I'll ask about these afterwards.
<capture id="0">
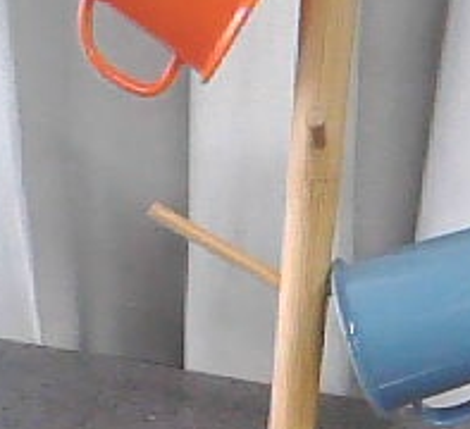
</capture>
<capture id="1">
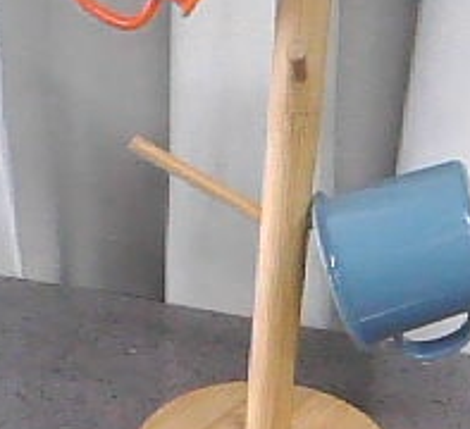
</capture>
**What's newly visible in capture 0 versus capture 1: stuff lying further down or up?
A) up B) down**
A

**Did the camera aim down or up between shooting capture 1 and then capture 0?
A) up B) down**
A

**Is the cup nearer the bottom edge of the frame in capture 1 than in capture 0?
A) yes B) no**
B

